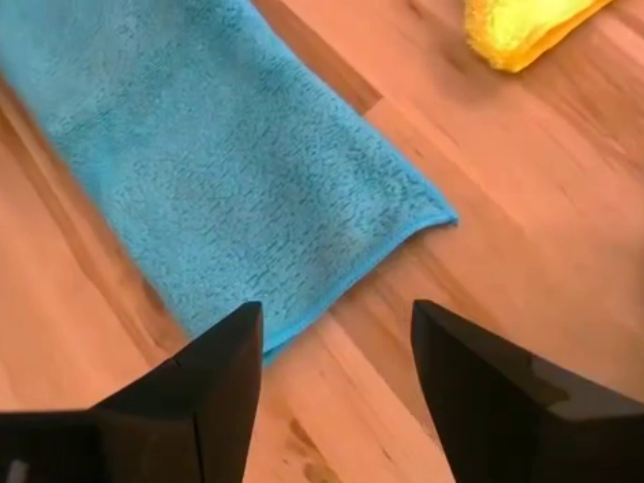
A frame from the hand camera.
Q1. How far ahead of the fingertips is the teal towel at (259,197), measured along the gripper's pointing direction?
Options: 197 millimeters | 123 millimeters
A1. 123 millimeters

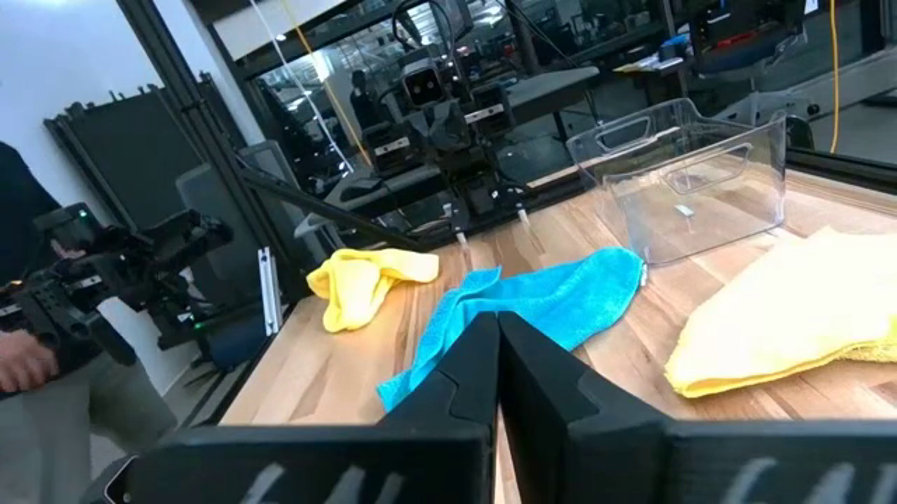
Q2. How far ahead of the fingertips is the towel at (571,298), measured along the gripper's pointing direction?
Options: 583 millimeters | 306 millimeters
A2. 306 millimeters

